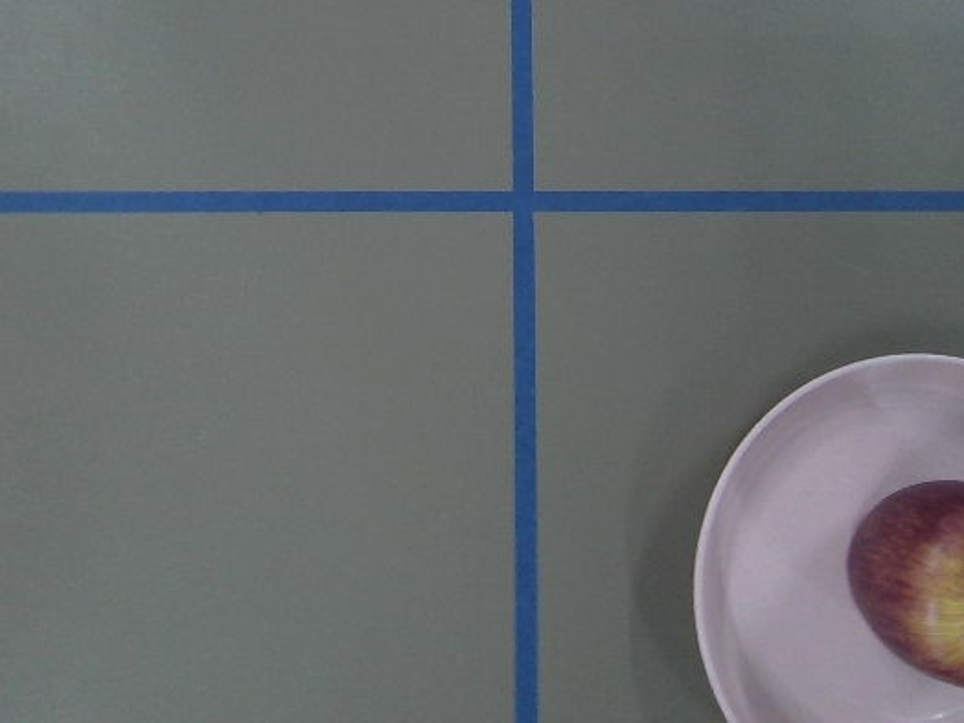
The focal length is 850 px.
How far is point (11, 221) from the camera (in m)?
0.395
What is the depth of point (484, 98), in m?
0.408
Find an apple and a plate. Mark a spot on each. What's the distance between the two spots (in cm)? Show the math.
Apple: at (955, 558), depth: about 31.7 cm
Plate: at (791, 654), depth: about 37.3 cm
Offset across the image: about 7.2 cm
Depth offset = 37.3 - 31.7 = 5.6 cm
Straight-line distance = sqrt(offset across the image^2 + depth offset^2) = sqrt(7.2^2 + 5.6^2) = 9.1 cm
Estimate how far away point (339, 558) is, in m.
0.379
